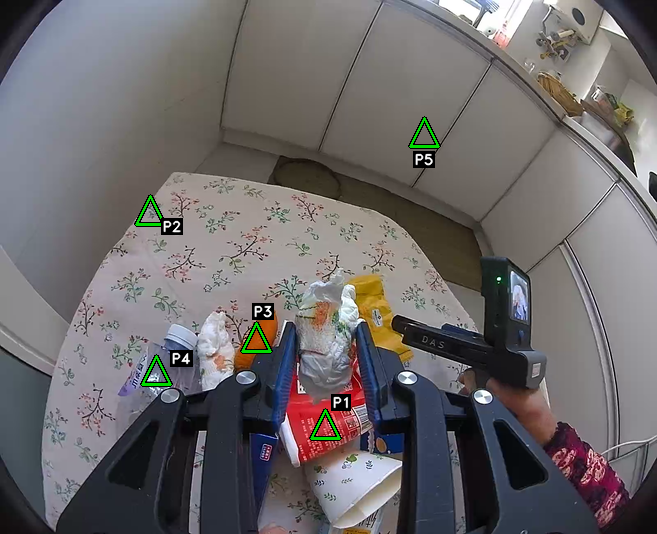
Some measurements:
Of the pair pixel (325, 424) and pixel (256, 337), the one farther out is pixel (256, 337).
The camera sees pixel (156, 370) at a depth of 18.3 cm.
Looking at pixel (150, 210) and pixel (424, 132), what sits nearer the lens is pixel (150, 210).
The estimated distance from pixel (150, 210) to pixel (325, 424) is 36.0 cm.
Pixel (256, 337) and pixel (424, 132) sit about 86.7 cm from each other.
